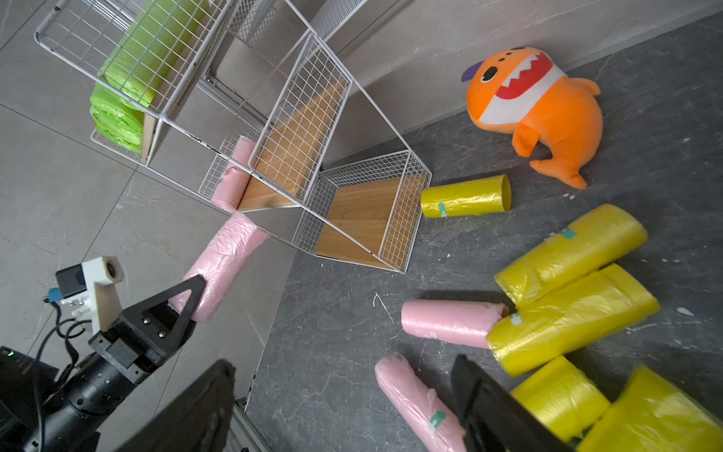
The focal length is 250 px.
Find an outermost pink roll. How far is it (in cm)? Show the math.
Location: (418, 403)
Edges: (405, 420), (436, 394)
Size in the image = √((436 − 405)² + (420 − 394)²) = 40 px
True size ≈ 5.1 cm
Depth = focal length × true size / size in the image = 250 × 5.1 / 40 = 31.9 cm
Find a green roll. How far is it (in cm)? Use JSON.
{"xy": [144, 57], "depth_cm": 23.1}
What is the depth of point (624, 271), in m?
0.24
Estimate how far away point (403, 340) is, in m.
0.42
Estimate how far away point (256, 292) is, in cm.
75.4
